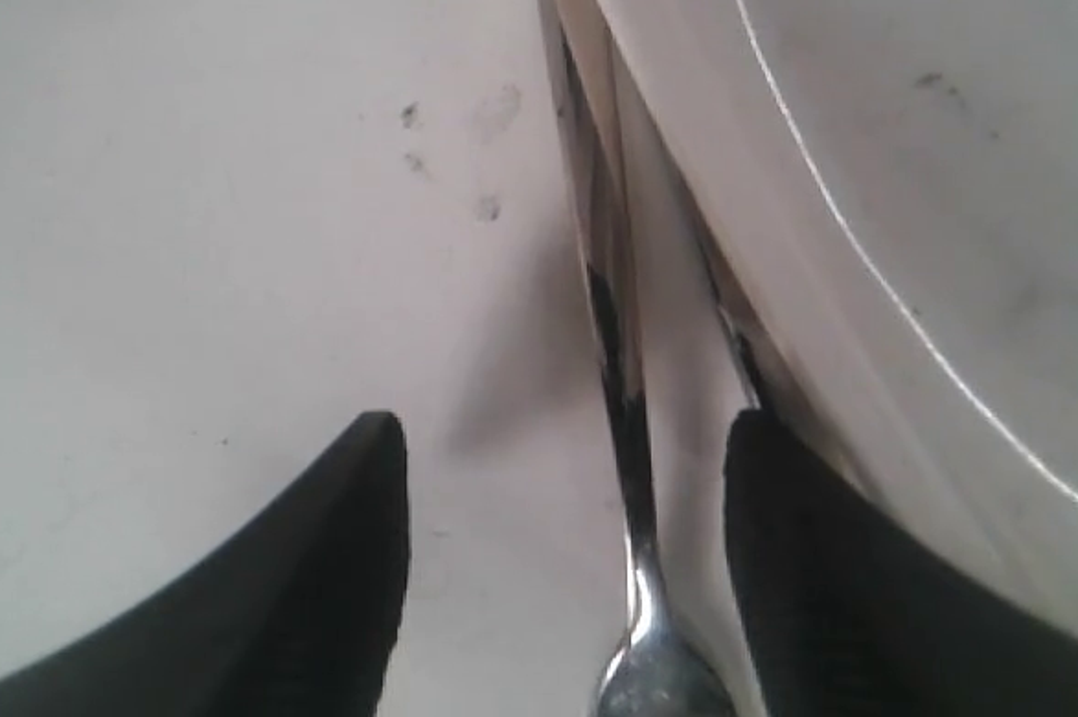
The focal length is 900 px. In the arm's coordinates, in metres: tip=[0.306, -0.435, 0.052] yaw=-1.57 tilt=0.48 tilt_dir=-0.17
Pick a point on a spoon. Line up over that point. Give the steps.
Spoon: at (657, 675)
Spot straight below the gripper: (557, 460)
Error right in the image ≈ 0.014 m
Error up in the image ≈ -0.031 m
Image right, in the arm's axes = (cos(yaw), sin(yaw)) = (cos(-1.57), sin(-1.57)) = (0.001, -1.000)
Image up, in the arm's axes = (-sin(yaw), cos(yaw)) = (1.000, 0.001)
Move = error right × image right + error up × image up = 0.014 × (0.001, -1.000) + (-0.031) × (1.000, 0.001) = (-0.031, -0.014) m
Target = tip + move = (0.306, -0.435) + (-0.031, -0.014) = (0.275, -0.449) m
Length of the move = √((-0.031)² + (-0.014)²) = 0.034 m
Lined up before moving (within 0.02 m)? 0.034 ≥ 0.02, so no
